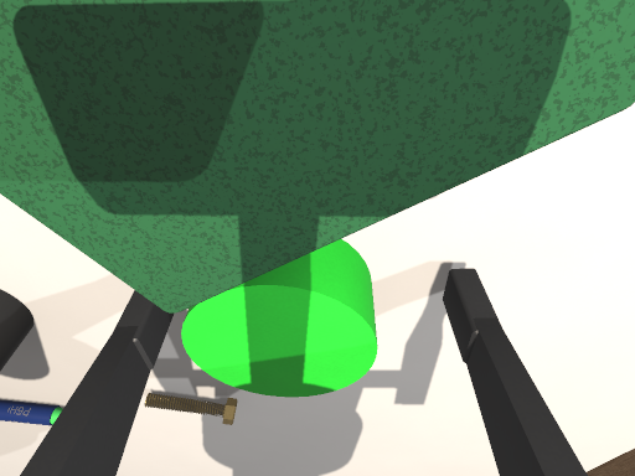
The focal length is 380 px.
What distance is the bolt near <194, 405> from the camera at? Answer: 16.5 centimetres from the camera.
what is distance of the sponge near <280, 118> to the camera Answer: Around 5.8 centimetres.
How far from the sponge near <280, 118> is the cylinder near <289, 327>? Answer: Roughly 5.6 centimetres in a straight line.
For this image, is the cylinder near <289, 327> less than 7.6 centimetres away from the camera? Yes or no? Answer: No.
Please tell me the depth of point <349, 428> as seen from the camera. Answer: It's roughly 18.6 centimetres from the lens.
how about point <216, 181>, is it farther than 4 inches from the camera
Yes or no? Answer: No.
